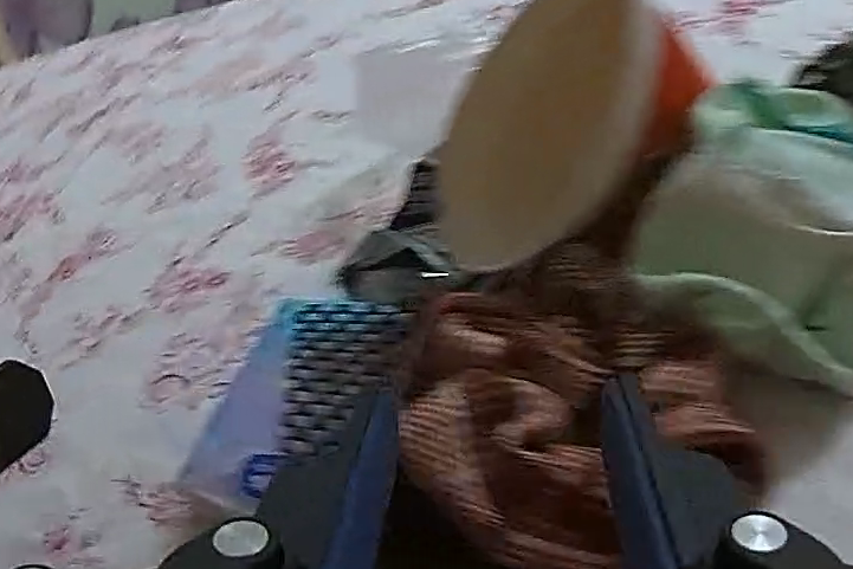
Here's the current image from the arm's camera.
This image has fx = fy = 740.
Given the pale green bag @ column 790, row 218, is the paper cup down or up from it in the picture?
Up.

Right or left? Which way must the pale green bag @ column 790, row 218 be moved for it to appear horizontally centred in the photo?
Left.

To end up at the pale green bag @ column 790, row 218, should the paper cup be nudged left or right?
Right.

